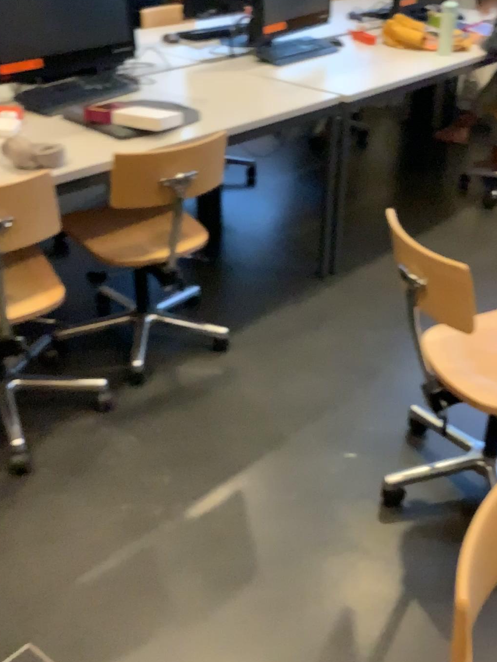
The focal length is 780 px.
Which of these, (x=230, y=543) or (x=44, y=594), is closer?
(x=44, y=594)

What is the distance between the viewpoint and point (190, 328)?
9.26ft

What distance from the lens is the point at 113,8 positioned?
2799mm

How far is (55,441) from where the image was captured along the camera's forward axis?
7.49 feet

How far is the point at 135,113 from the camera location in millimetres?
2557

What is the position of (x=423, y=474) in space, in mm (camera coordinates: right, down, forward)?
(457, 375, 2024)

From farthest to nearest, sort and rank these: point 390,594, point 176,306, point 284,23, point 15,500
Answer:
point 284,23, point 176,306, point 15,500, point 390,594

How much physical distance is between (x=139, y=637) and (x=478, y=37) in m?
3.02

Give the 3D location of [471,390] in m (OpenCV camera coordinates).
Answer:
(0.52, 0.14, 1.80)

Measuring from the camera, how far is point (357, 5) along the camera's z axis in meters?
4.22

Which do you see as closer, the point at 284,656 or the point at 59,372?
the point at 284,656

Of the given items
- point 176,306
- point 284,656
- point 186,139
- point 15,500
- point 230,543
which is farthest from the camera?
point 176,306

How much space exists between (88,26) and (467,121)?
238 cm

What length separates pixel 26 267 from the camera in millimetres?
2269

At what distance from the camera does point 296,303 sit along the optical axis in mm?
3021

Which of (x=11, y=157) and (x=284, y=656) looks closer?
(x=284, y=656)

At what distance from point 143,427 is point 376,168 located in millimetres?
2471

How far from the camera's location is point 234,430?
2.33m

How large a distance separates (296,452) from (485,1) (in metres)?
2.58

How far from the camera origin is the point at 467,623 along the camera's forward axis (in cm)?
112

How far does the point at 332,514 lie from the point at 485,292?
1492 mm

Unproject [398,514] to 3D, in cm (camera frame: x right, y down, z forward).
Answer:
(39, 47, 200)

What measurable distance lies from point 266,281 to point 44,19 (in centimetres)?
124
